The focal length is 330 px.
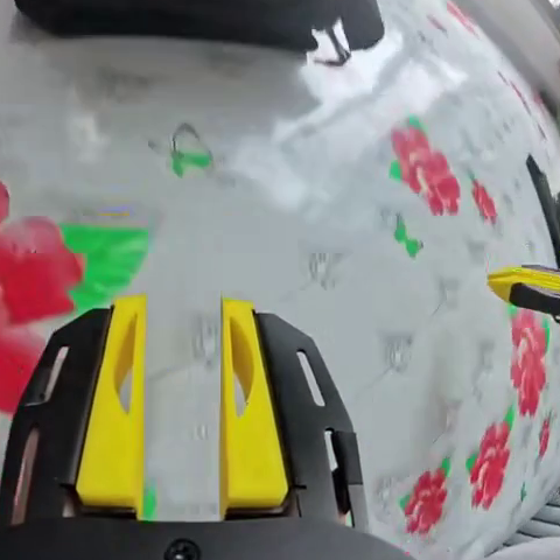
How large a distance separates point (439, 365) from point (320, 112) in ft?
1.136

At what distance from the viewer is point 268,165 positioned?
1.080 ft

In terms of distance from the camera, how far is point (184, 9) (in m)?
0.291

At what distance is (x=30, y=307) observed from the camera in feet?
0.622

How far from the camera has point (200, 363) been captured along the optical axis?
24.6 cm

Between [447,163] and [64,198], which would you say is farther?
[447,163]

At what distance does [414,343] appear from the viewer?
377 mm

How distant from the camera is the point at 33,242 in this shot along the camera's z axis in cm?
20.0

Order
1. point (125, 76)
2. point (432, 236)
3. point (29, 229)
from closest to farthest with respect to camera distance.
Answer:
point (29, 229) → point (125, 76) → point (432, 236)

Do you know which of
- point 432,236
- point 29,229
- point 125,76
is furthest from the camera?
point 432,236

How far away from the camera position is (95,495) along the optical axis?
50mm

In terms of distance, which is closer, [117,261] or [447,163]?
[117,261]

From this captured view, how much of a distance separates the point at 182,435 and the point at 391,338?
24.3 cm

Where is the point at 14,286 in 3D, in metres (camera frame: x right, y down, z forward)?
(-0.191, 0.002, 0.186)

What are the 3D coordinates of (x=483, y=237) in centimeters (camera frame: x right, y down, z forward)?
(36.4, -7.6, 53.7)

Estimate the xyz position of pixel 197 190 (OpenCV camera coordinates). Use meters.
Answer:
(-0.071, -0.080, 0.281)

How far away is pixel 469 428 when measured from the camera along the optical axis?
413mm

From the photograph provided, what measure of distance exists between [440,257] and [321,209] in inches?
8.25

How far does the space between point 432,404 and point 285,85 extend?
0.427 meters

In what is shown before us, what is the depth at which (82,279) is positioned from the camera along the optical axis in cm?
21.4

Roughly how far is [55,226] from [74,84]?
15.8 cm

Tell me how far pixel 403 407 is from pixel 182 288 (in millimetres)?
274

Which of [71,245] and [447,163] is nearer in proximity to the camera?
[71,245]
